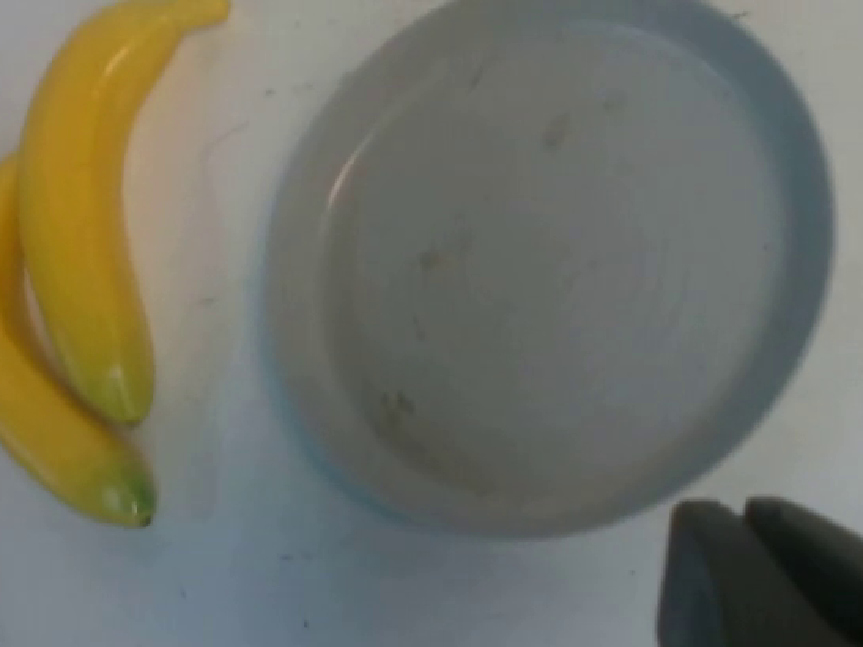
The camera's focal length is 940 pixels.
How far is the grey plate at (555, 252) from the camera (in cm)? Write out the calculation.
Physical span: about 19.3 cm
Edge pixels: (263, 269), (829, 269)
Span in pixels = 829 - 263 = 566 px
Depth = focal length * physical span / span in pixels = 940 * 19.3 / 566 = 32.1 cm
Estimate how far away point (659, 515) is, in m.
0.288
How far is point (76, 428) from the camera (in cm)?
36.0
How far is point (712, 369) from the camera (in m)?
0.287
